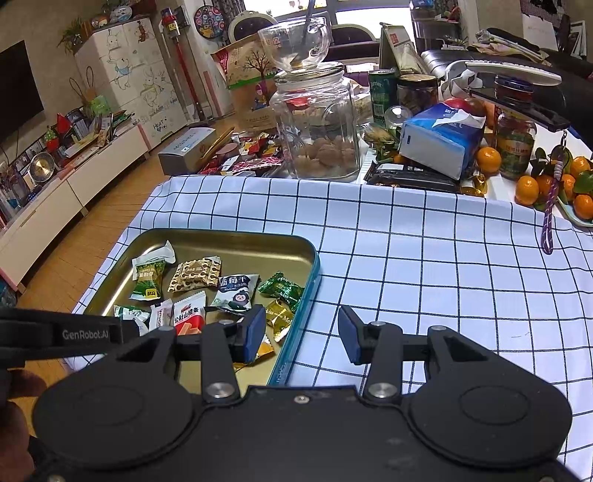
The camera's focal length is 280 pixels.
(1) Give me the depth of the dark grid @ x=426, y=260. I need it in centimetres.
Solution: 29.3cm from the camera.
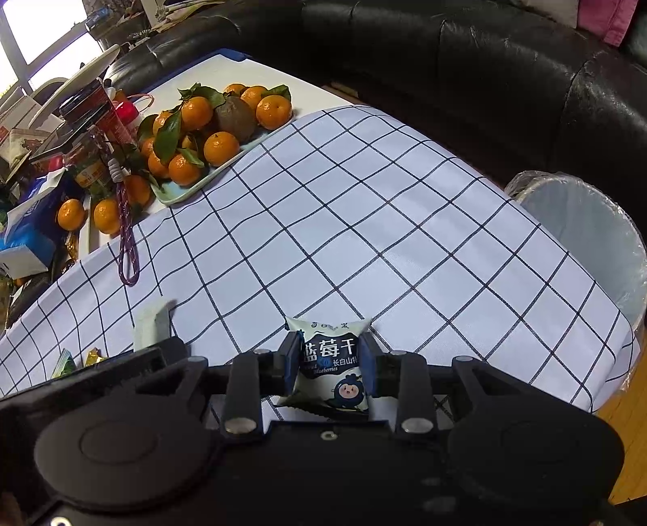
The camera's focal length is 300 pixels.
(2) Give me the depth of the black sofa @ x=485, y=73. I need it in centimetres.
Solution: 40.1cm from the camera.
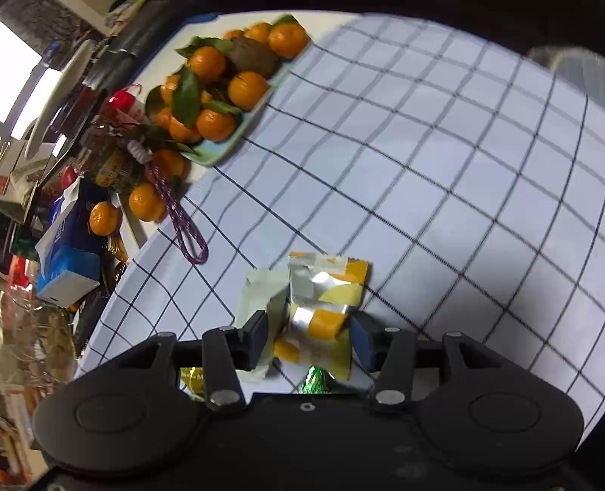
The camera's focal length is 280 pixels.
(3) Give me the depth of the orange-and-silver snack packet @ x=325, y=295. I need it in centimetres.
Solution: 15.1cm from the camera.
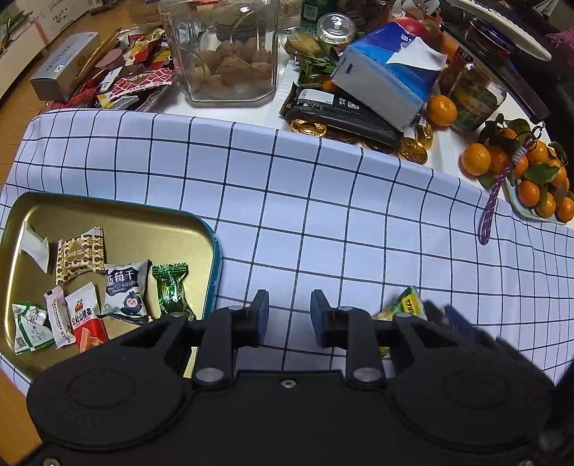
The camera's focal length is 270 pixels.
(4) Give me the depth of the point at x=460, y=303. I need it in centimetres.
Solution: 23.7cm from the camera.
